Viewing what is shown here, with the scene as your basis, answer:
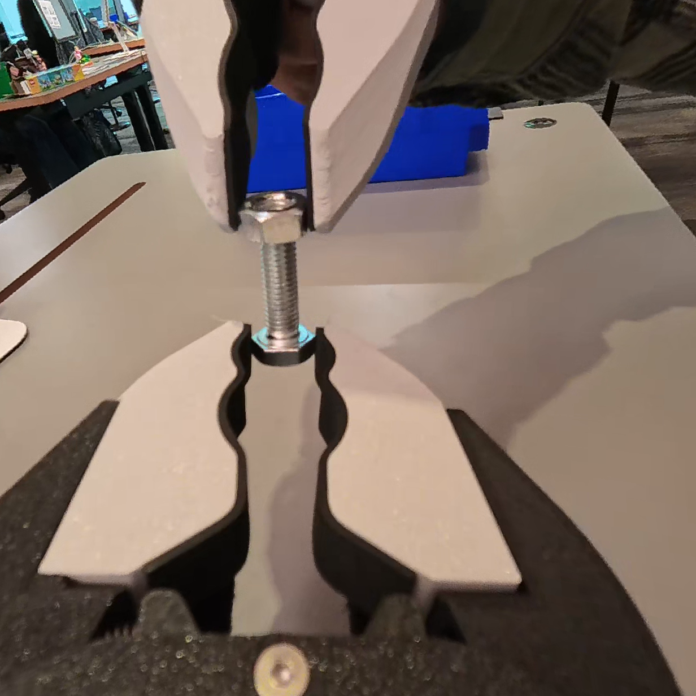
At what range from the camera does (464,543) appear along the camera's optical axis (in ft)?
0.23

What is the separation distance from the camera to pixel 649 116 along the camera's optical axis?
9.085 feet

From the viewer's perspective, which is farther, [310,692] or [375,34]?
[375,34]

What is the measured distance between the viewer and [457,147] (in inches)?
18.94

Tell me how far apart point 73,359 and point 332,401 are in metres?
0.30

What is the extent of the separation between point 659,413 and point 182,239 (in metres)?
0.42

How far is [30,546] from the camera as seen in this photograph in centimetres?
5.9

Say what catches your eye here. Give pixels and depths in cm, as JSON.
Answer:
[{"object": "hex nut", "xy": [273, 222], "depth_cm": 10.6}, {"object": "blue bin", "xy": [420, 148], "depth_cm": 48.4}, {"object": "silver bolt", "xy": [277, 283], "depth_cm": 11.8}, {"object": "grey table", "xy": [537, 436], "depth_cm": 23.9}]

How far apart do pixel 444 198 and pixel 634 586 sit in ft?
1.22

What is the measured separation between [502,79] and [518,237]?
0.627 feet

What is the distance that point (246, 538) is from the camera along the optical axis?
0.07 meters

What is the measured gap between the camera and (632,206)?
41.4 centimetres

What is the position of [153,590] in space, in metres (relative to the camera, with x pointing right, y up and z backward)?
(-0.027, -0.034, -0.059)

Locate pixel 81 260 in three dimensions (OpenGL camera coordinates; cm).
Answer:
(-28.9, 9.3, -45.8)

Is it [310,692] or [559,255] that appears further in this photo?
[559,255]

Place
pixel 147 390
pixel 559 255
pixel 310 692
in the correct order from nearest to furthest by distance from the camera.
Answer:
pixel 310 692
pixel 147 390
pixel 559 255

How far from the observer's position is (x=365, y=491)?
76 millimetres

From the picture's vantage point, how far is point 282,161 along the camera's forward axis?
20.06 inches
